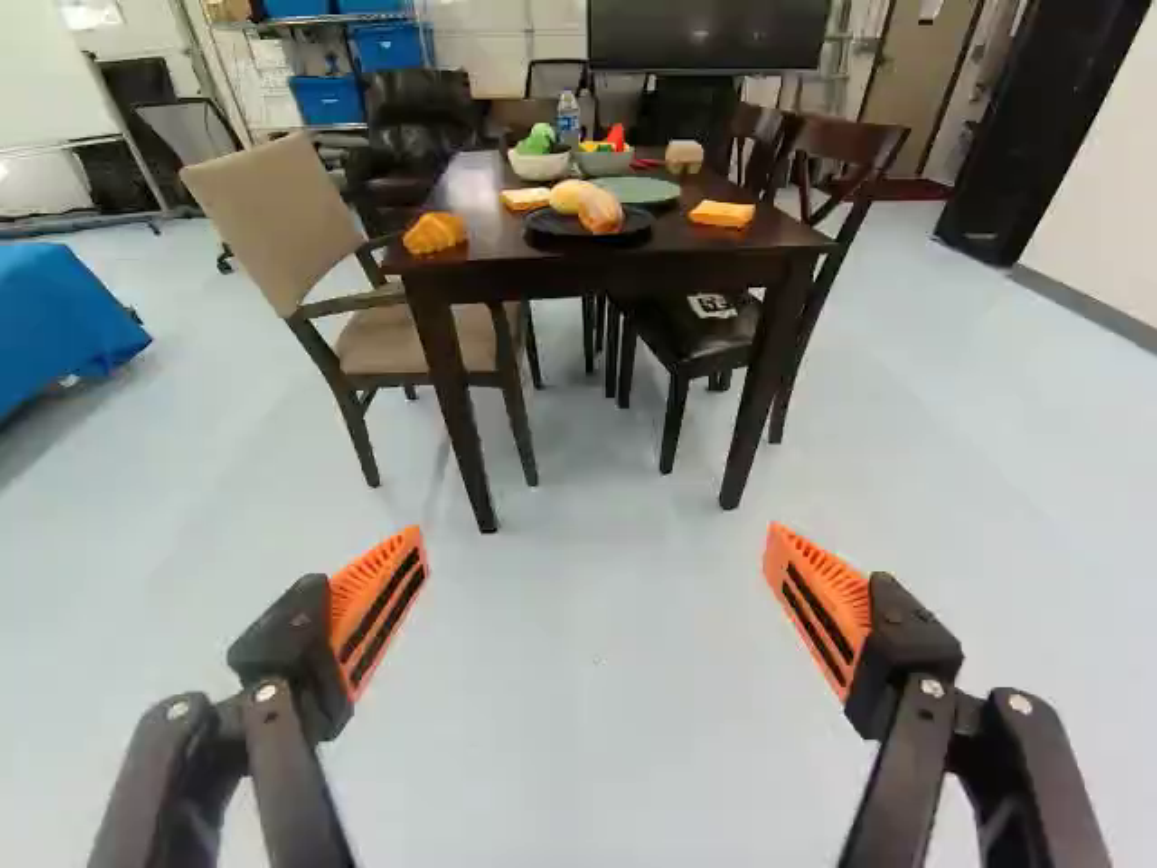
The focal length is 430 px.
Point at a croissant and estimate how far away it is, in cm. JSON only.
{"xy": [434, 234], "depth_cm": 72.0}
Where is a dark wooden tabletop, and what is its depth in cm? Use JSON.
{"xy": [545, 272], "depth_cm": 74.4}
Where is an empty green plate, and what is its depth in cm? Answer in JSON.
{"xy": [637, 188], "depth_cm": 104.4}
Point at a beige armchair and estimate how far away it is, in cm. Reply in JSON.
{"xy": [282, 207], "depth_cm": 92.5}
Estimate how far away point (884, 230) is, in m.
3.37
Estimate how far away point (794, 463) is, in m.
1.42
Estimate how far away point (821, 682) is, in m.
0.94
